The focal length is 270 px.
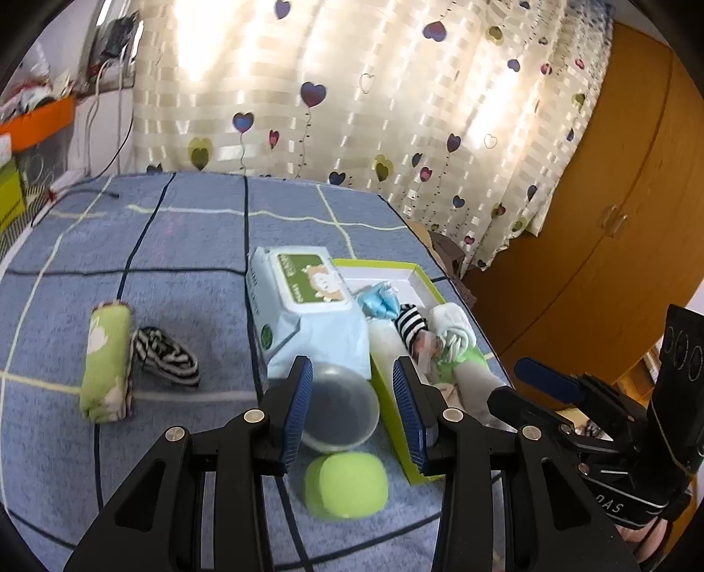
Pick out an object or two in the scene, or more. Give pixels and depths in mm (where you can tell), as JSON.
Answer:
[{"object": "green ball", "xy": [348, 486], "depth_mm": 143}, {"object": "wooden wardrobe", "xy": [616, 220]}, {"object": "clear plastic cup", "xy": [343, 412]}, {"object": "green rolled towel", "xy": [106, 361]}]

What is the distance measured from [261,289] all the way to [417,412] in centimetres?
21.5

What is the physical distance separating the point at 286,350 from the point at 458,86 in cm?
78.9

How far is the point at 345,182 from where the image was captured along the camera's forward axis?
684 mm

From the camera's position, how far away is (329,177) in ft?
2.130

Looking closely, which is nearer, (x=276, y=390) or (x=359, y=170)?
(x=276, y=390)

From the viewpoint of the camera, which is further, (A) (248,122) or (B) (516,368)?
(A) (248,122)

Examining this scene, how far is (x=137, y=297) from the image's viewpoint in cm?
23.6

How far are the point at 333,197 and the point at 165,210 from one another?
1.141 feet

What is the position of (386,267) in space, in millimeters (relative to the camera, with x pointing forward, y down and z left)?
(396, -41, -54)

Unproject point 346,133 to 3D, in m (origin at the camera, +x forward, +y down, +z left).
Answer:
(0.564, -0.387, 0.009)

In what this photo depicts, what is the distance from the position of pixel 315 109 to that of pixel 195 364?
0.601 m

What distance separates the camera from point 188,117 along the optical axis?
1.294 ft

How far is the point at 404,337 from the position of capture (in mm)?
291

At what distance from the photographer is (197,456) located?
6.2 cm

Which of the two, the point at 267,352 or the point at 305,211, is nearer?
the point at 267,352

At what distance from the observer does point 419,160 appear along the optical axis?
0.665 m

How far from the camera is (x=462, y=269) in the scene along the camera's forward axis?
105.8cm
